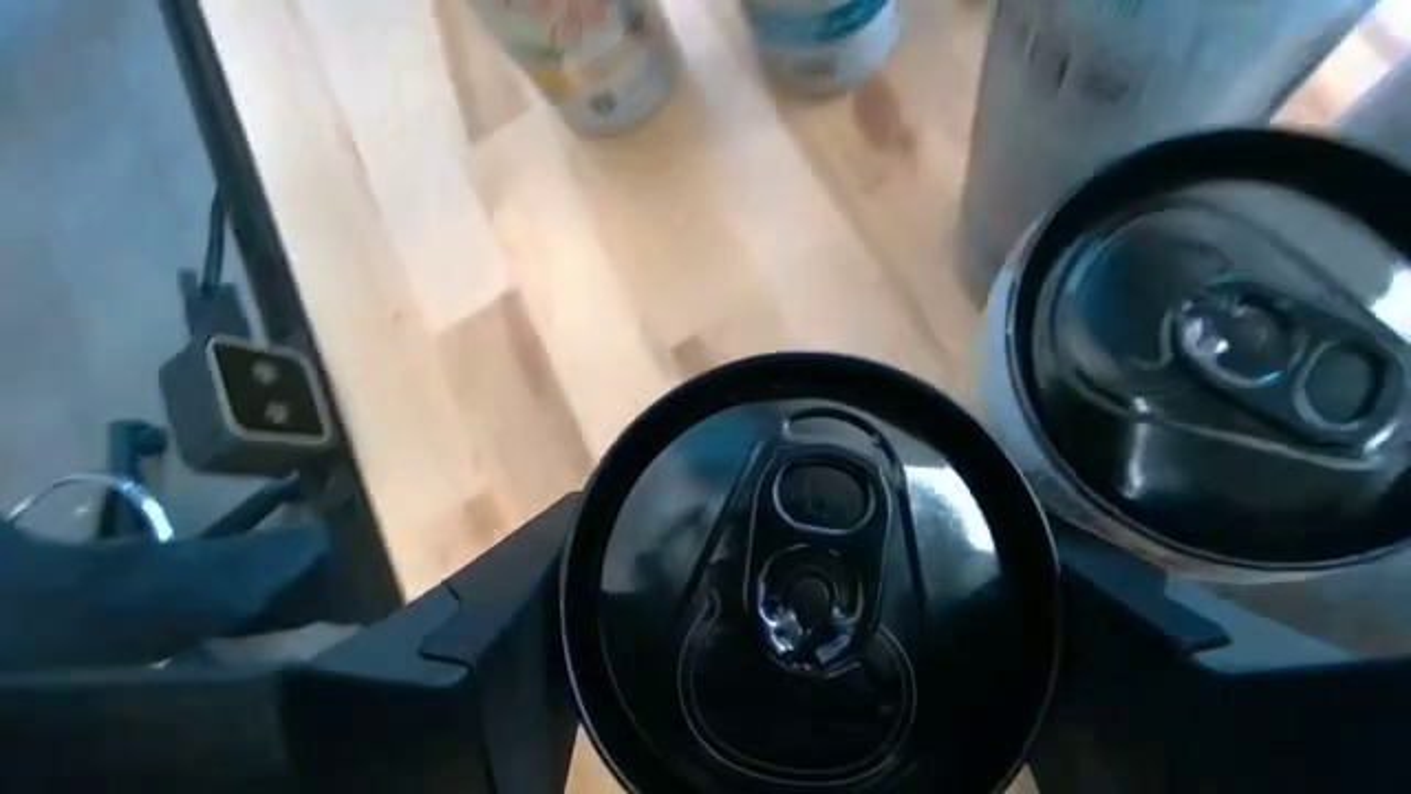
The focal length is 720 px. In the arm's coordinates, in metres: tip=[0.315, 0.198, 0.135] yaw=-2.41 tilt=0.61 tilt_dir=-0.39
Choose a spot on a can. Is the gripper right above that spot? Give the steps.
Can: pixel (805, 561)
Where the gripper would land: (787, 517)
Error right in the image ≈ 0.008 m
Error up in the image ≈ -0.005 m
Image right, in the arm's axes = (cos(yaw), sin(yaw)) = (cos(-2.41), sin(-2.41)) = (-0.744, -0.668)
Image up, in the arm's axes = (-sin(yaw), cos(yaw)) = (0.668, -0.744)
Move = error right * image right + error up * image up = 0.008 * (-0.744, -0.668) + (-0.005) * (0.668, -0.744) = (-0.009, -0.002) m
New position = tip + move = (0.315, 0.198) + (-0.009, -0.002) = (0.306, 0.196) m
Distance to move = sqrt((-0.009)^2 + (-0.002)^2) = 0.009 m
Lined up (within 0.02 m)? 0.009 < 0.02, so yes
